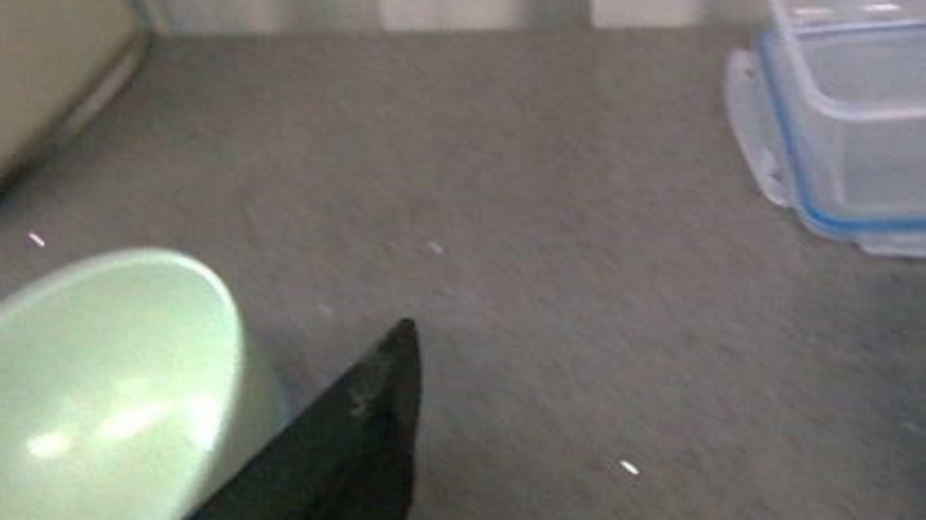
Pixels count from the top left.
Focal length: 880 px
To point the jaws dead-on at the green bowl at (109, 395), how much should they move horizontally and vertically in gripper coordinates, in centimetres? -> 17.8 centimeters left; 15.9 centimeters down
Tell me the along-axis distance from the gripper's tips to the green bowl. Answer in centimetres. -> 14.5 centimeters
